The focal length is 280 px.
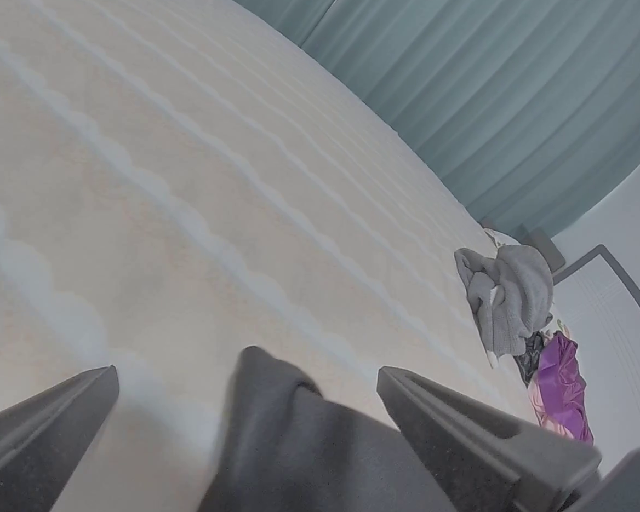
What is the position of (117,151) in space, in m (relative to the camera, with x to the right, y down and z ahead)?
(-0.108, -0.057, 0.122)

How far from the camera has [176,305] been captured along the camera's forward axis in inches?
4.22

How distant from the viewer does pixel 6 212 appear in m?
0.066

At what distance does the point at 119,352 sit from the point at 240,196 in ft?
0.398

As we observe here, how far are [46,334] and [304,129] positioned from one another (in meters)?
0.334

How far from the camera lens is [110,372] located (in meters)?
0.072

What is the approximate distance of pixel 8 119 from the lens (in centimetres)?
7.7

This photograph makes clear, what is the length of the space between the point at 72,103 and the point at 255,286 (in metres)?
0.157

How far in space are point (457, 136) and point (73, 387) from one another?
158.5cm

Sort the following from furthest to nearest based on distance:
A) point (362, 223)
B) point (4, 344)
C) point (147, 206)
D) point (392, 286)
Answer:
point (362, 223), point (392, 286), point (147, 206), point (4, 344)

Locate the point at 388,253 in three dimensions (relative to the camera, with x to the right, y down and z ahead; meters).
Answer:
(0.068, -0.002, 0.287)

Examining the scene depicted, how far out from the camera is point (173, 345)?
9.8 cm

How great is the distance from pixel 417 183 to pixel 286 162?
48.8cm

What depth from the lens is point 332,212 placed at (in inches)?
9.91

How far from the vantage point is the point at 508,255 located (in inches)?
17.18

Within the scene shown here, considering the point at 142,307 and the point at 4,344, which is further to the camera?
the point at 142,307

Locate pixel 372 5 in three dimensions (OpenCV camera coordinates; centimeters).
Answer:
(30.6, -112.0, 104.1)

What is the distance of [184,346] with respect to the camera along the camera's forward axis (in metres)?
0.101

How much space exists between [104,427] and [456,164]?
1.608 meters

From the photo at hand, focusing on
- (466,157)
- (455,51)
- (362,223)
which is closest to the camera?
(362,223)

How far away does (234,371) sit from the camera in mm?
111

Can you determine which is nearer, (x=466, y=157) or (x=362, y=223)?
(x=362, y=223)
